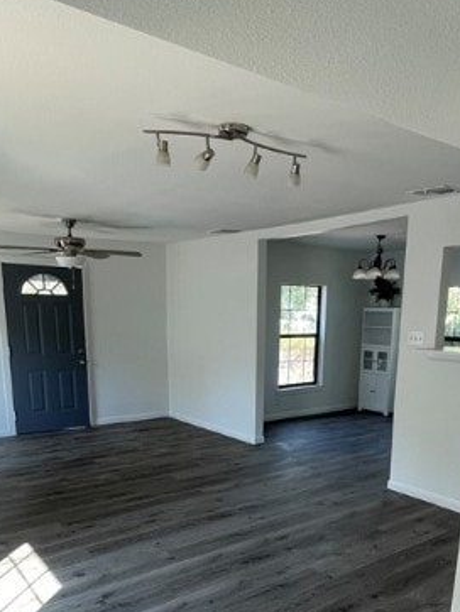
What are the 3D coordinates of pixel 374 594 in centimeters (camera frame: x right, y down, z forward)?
(81, 161, 262)

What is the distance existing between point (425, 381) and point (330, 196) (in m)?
1.63

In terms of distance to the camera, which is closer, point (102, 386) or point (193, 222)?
point (193, 222)

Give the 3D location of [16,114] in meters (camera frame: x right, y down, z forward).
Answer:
(-0.95, -0.80, 2.70)

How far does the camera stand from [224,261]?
6.53 m

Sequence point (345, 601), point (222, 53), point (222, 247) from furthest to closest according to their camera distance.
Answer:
point (222, 247) → point (345, 601) → point (222, 53)

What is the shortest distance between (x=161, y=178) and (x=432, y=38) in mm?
2660

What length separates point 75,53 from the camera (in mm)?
2121

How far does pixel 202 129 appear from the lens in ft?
9.34

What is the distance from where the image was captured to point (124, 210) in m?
4.98

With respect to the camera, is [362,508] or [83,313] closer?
[362,508]

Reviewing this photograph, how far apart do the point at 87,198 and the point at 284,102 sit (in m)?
2.45

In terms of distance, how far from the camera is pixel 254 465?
5.13 m

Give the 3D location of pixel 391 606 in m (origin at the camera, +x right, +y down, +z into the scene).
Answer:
(0.87, 1.61, 2.50)

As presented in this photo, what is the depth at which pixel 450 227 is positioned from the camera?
412 cm

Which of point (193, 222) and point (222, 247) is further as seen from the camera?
point (222, 247)

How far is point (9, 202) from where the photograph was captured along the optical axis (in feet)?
15.5

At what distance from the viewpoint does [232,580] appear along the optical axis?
2.81 meters

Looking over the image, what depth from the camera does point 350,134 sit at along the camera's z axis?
2.82 metres

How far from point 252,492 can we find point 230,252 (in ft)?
9.88

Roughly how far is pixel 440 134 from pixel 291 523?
2.79 metres

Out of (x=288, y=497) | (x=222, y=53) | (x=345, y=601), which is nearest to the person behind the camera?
(x=222, y=53)

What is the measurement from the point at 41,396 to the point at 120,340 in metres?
1.24
